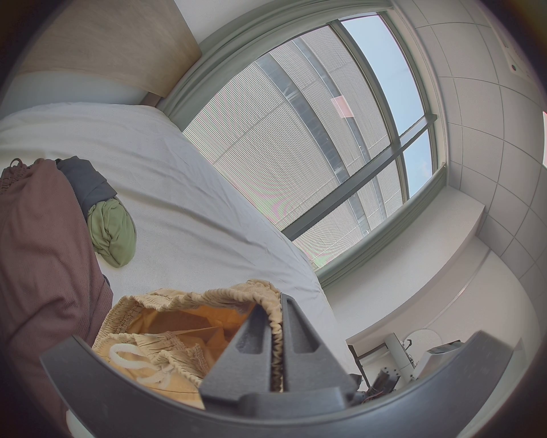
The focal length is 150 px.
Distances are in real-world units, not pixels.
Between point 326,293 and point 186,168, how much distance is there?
2207 millimetres

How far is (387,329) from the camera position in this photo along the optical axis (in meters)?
1.36

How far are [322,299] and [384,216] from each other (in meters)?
1.46

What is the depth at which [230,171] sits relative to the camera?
1186 mm

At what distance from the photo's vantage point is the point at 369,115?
1126mm

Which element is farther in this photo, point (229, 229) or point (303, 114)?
point (303, 114)

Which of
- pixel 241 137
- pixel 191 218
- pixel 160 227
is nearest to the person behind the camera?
pixel 160 227

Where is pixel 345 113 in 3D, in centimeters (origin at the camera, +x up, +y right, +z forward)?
(96.7, 66.2, 109.7)

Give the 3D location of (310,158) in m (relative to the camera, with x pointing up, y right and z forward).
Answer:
(0.559, 0.346, 1.270)

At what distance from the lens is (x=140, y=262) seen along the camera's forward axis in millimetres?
228

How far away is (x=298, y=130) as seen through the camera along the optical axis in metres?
1.12

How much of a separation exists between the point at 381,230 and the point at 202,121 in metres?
2.23

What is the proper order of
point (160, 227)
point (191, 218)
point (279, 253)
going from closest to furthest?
point (160, 227), point (191, 218), point (279, 253)

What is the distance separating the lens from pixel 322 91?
97.3 cm

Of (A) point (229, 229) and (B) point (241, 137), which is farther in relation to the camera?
(B) point (241, 137)

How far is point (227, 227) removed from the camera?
2.009 ft

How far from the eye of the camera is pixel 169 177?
0.47 metres

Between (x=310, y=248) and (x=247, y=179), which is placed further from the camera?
(x=310, y=248)

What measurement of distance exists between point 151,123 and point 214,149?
55.7cm

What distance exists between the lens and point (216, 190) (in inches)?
30.14

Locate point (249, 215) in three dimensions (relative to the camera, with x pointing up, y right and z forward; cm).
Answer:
(2.5, -15.3, 97.6)

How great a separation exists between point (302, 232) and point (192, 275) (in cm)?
129.9

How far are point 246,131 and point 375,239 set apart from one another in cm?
191.4
